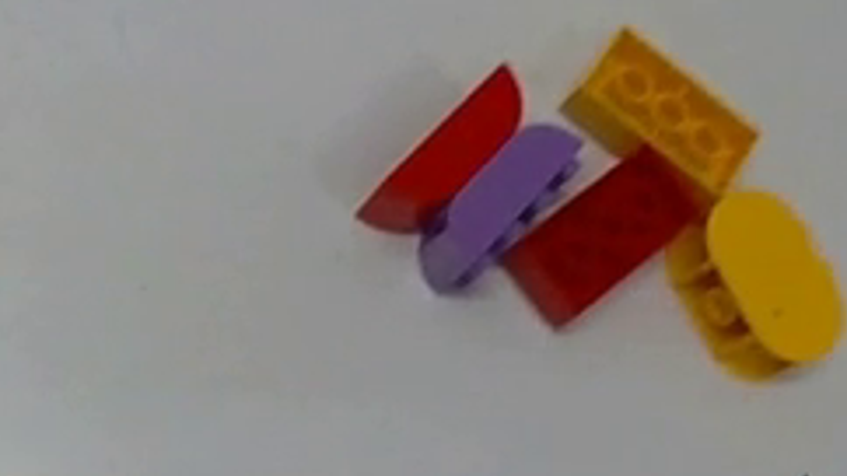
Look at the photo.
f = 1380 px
[request] If this photo were mirrored left-to-right, would the red half-round then appear to the left of the red brick located at (600, 239)?
(a) no (b) yes
[reply] (a)
[request] Of the red half-round and the red brick located at (600, 239), how many sit further left in the photo than the red brick located at (600, 239): none or one?
(a) one (b) none
[reply] (a)
[request] Treating the picture as a map oriented with south at the top, which is further south: the red half-round or the red brick located at (600, 239)?
(a) the red half-round (b) the red brick
[reply] (a)
[request] Trimming the image upward from its lower edge, which of the red brick located at (600, 239) or the red half-round is the first to be trimmed off?
(a) the red half-round (b) the red brick
[reply] (b)
